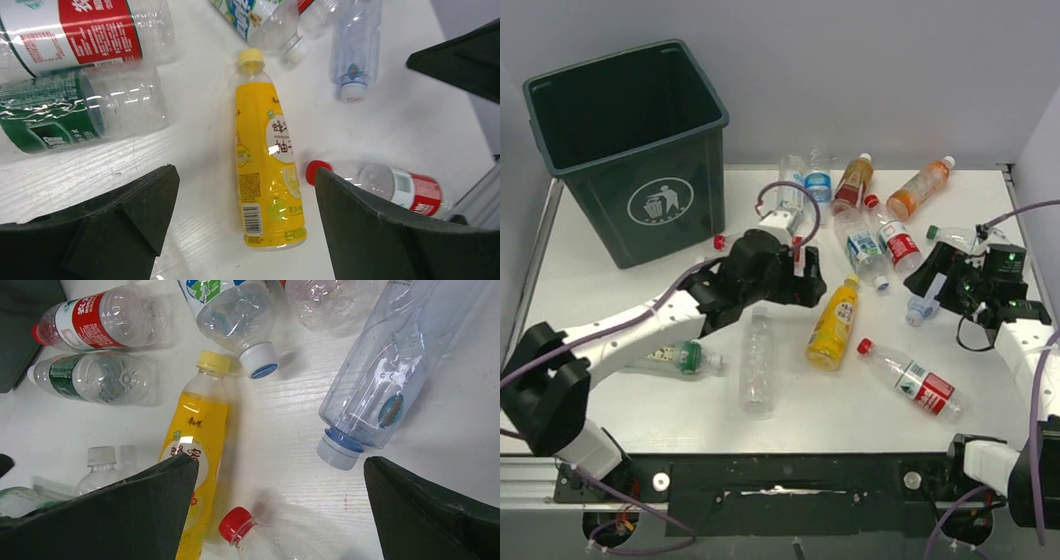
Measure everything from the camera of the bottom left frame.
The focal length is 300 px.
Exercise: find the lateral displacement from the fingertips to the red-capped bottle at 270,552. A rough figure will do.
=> left: 10 millimetres
